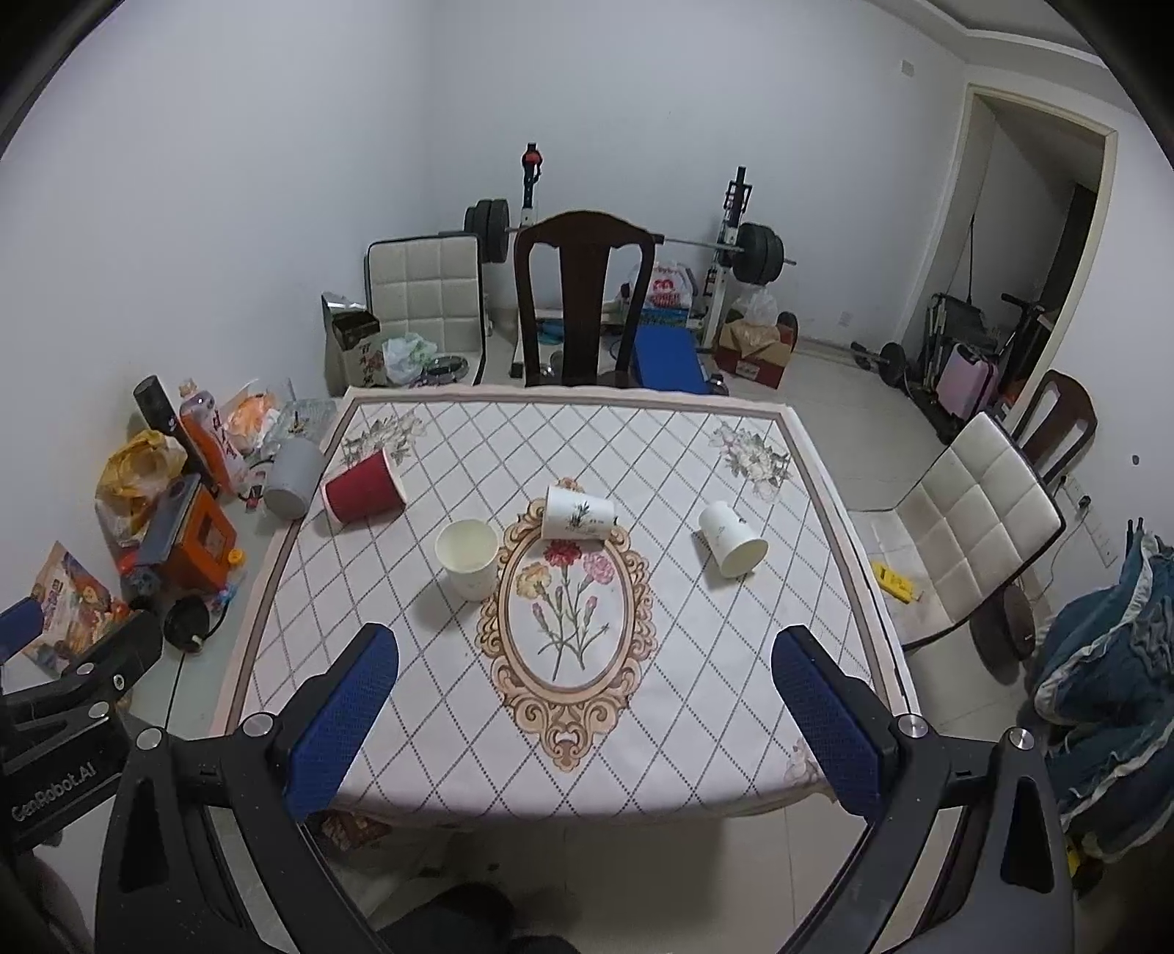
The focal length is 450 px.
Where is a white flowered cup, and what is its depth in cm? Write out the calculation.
Pixel: (577, 512)
Endpoints: (543, 511), (614, 525)
Size in pixels = √((614 − 543)² + (525 − 511)²) = 72 px
Physical size ≈ 9.6 cm
Depth = focal length × physical size / size in pixels = 450 × 9.6 / 72 = 60.0 cm
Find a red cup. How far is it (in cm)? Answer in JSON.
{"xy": [364, 486], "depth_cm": 58.3}
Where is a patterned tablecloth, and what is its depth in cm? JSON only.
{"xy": [412, 661], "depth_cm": 49.1}
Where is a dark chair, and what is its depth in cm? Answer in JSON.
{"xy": [584, 294], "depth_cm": 131.6}
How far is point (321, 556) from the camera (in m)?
0.576
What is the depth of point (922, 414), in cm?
236.2
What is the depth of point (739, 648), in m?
0.529
